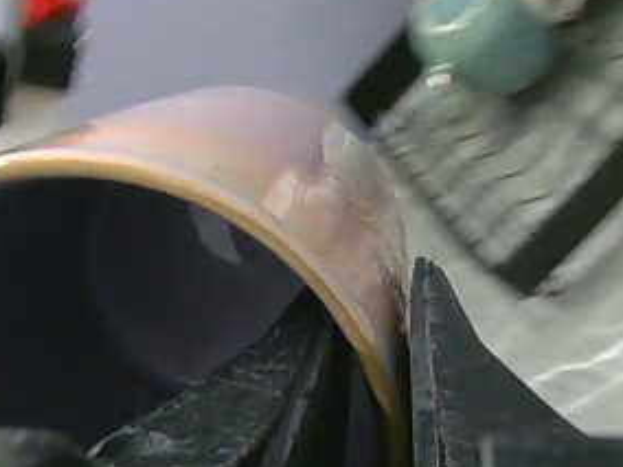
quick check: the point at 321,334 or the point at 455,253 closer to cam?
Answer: the point at 321,334
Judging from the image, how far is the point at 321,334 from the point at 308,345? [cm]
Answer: approx. 0.4 cm
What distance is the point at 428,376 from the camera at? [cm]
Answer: approx. 9.3 cm
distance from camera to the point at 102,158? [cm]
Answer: approx. 10.9 cm
